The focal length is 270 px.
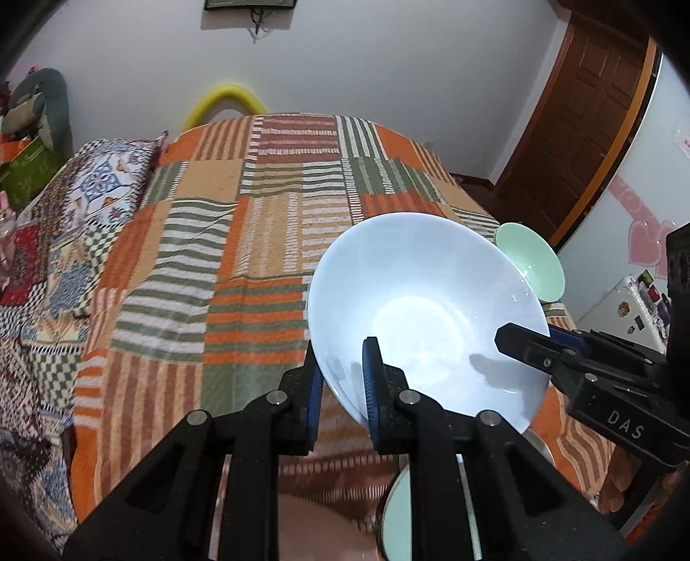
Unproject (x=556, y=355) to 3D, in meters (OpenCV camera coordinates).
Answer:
(0.106, 0.038, 0.098)

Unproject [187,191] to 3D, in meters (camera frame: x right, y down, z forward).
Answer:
(-0.278, -0.155, 0.388)

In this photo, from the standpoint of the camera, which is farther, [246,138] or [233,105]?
[233,105]

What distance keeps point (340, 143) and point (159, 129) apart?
1056 millimetres

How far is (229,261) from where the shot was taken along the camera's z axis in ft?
1.084

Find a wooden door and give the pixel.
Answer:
(582, 108)

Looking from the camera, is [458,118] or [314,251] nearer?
[314,251]

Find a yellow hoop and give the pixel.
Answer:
(224, 104)

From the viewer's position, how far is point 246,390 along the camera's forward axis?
233 millimetres

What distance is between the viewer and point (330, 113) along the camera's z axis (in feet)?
3.937

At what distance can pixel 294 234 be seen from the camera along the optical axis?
0.374 meters

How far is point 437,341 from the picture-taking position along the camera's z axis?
0.154m

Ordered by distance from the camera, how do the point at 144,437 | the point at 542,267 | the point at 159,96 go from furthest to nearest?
the point at 159,96
the point at 542,267
the point at 144,437

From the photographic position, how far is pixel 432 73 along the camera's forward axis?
1116mm

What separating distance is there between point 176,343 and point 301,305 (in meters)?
0.154

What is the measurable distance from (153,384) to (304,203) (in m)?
0.345

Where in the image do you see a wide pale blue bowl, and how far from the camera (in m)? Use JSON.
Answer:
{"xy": [423, 311], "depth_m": 0.161}

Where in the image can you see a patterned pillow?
[108, 190]

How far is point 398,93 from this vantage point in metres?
1.196

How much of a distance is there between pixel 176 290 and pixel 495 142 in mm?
2284

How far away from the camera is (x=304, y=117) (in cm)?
55.0
